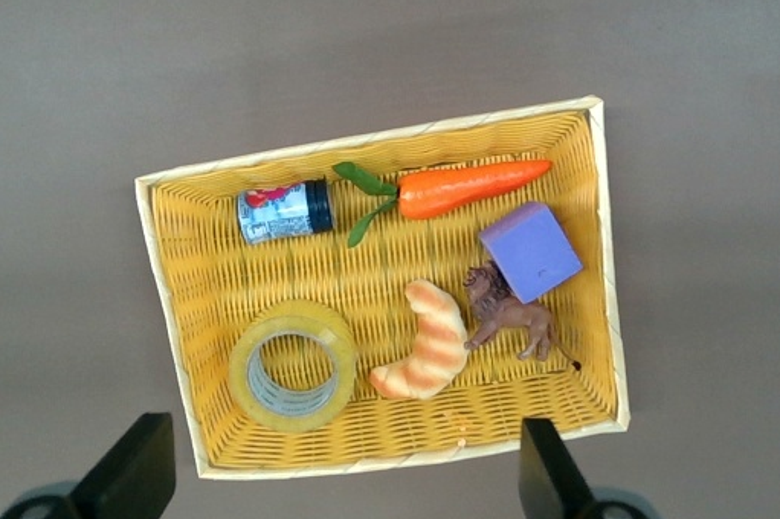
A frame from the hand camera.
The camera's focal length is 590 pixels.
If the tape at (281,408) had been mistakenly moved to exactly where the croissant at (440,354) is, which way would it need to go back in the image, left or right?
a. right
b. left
b
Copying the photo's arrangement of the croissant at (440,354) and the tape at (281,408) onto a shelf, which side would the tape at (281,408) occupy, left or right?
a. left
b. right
a
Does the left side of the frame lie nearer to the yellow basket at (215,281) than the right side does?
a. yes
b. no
a
